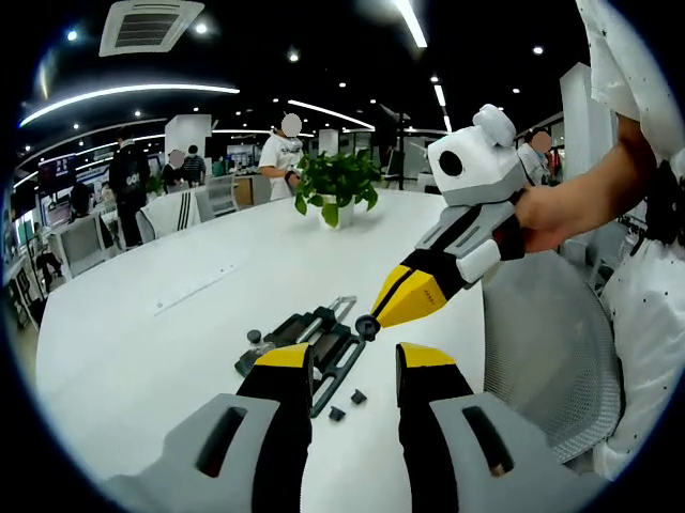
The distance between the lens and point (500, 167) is 13.5 centimetres.
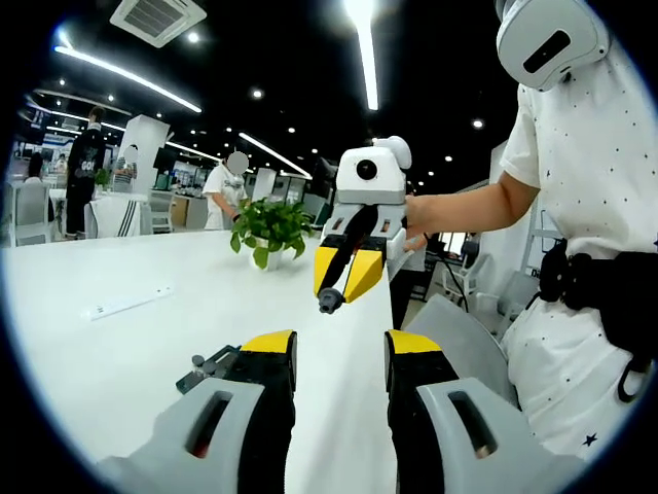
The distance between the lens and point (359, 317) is 62.3 centimetres.
